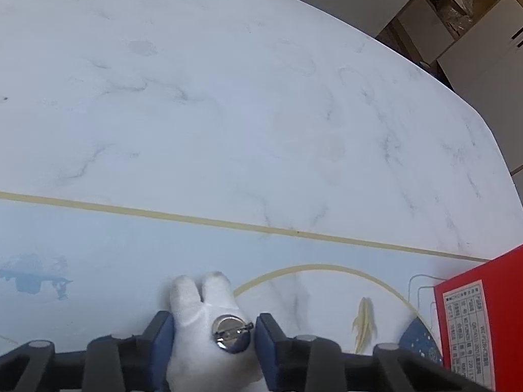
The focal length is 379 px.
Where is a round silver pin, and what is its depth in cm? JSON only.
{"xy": [233, 334], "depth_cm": 14.7}
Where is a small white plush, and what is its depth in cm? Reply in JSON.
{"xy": [192, 308], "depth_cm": 15.6}
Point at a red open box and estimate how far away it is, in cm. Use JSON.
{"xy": [519, 322], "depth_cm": 18.6}
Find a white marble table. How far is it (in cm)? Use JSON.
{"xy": [123, 64], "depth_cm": 22.9}
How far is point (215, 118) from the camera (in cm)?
24.0
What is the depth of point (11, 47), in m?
0.200
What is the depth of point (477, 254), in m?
0.316
